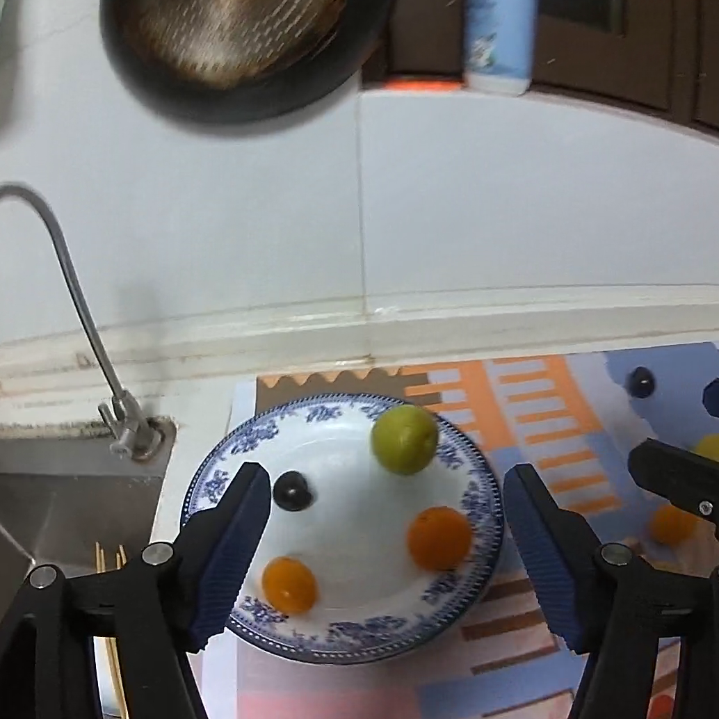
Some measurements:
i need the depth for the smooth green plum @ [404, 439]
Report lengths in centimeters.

28.3 cm

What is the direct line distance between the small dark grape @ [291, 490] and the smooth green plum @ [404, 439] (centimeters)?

8.3 cm

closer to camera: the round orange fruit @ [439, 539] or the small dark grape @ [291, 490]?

The round orange fruit

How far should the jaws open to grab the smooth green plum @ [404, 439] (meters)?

0.048 m

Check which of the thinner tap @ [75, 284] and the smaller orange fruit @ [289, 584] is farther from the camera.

The thinner tap

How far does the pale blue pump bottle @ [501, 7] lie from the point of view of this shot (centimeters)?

25.0 cm

